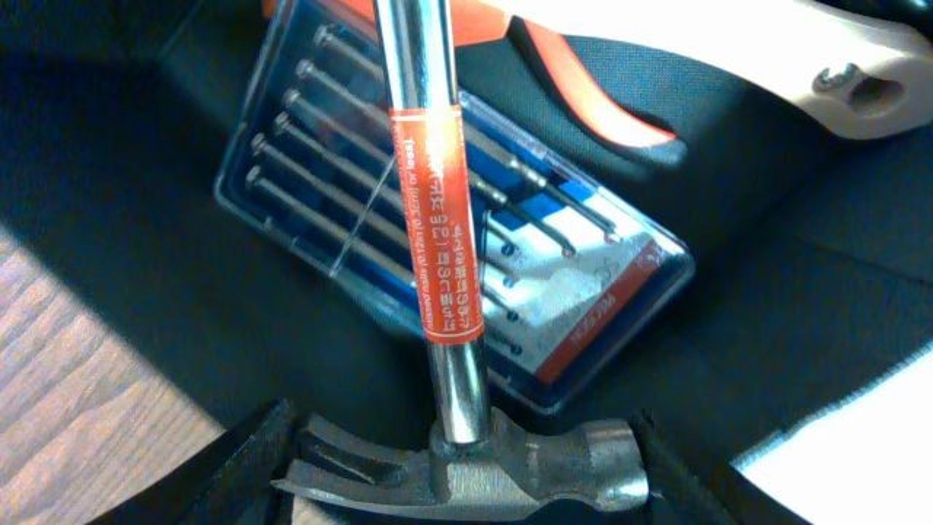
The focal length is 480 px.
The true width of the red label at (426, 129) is 0.4 inches.
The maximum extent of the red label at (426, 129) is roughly 1.4 inches.
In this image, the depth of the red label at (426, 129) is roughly 2.7 inches.
